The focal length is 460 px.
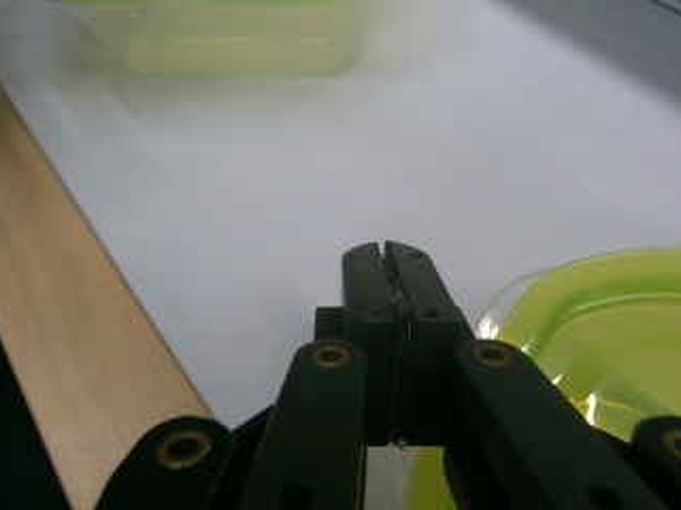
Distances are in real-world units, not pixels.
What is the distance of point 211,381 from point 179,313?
0.029 meters

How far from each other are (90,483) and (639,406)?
177mm

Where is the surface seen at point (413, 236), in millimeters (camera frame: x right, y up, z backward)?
(27, 7, -171)

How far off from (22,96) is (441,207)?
214 millimetres

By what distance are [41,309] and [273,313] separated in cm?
10.5

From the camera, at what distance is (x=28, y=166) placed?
0.227 metres

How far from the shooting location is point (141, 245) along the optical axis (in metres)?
0.186

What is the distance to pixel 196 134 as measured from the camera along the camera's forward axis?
0.206m

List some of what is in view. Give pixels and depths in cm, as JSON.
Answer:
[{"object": "lid", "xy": [677, 341], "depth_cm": 12.8}, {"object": "tray", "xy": [243, 37], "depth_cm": 22.8}]

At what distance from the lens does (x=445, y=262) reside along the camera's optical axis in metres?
0.165

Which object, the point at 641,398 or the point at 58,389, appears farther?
the point at 58,389

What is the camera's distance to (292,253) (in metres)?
0.176

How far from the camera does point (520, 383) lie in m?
0.064

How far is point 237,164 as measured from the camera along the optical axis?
197mm

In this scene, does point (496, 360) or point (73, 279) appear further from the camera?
point (73, 279)

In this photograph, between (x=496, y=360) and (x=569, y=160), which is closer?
(x=496, y=360)

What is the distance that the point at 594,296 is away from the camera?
14.0cm

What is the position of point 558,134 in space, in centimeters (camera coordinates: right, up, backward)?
(8.6, 4.7, -18.1)
